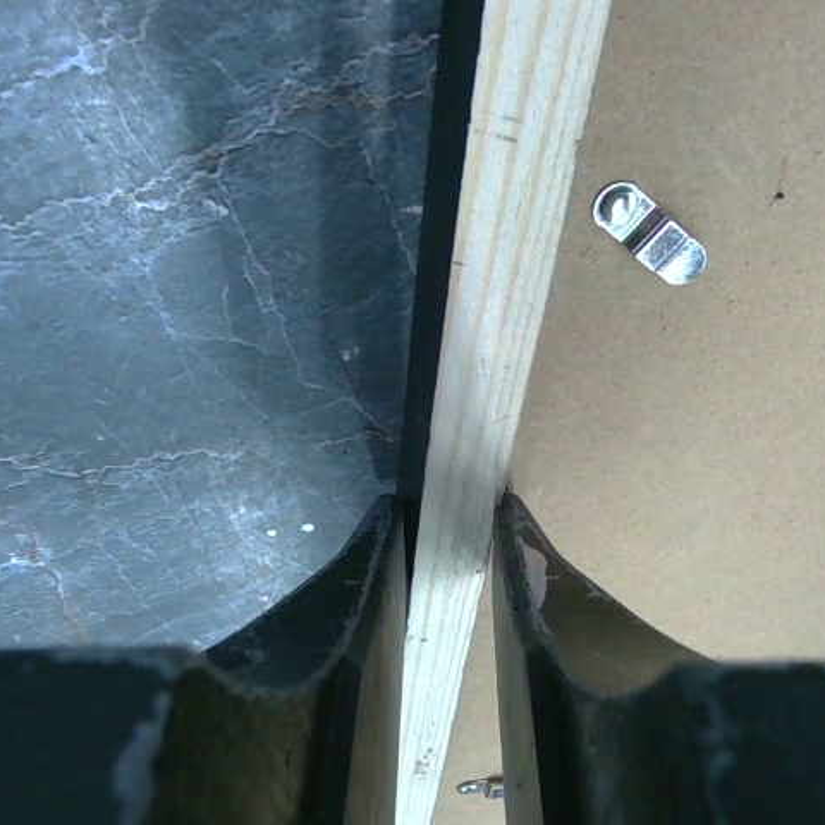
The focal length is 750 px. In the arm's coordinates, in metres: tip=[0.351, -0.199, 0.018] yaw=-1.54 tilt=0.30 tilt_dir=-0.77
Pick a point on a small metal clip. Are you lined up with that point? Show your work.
Small metal clip: at (633, 219)
Spot straight below the gripper: (450, 507)
Error right in the picture ≈ 0.033 m
Error up in the picture ≈ 0.057 m
Picture right, in the arm's axes = (cos(yaw), sin(yaw)) = (cos(-1.54), sin(-1.54)) = (0.031, -1.000)
Picture up, in the arm's axes = (-sin(yaw), cos(yaw)) = (1.000, 0.031)
Move = error right * picture right + error up * picture up = 0.033 * (0.031, -1.000) + 0.057 * (1.000, 0.031) = (0.058, -0.031) m
Goal = tip + move = (0.351, -0.199) + (0.058, -0.031) = (0.409, -0.230) m
Distance to move = sqrt(0.058^2 + (-0.031)^2) = 0.066 m
Lined up (within 0.02 m)? 0.066 >= 0.02, so no
